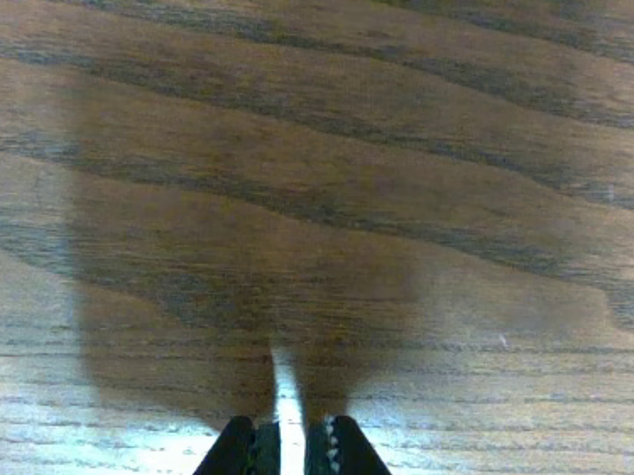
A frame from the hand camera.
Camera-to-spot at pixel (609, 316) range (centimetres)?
10.2 centimeters
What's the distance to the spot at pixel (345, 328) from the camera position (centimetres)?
9.7 centimeters
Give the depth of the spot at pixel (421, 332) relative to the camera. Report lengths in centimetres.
9.9 centimeters
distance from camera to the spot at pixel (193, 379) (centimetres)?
9.6 centimeters
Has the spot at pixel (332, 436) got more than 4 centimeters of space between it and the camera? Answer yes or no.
Yes
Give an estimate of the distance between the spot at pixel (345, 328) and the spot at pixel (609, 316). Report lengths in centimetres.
4.9 centimeters
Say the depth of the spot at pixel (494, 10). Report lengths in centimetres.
8.8 centimeters
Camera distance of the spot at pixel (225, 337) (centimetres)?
9.5 centimeters
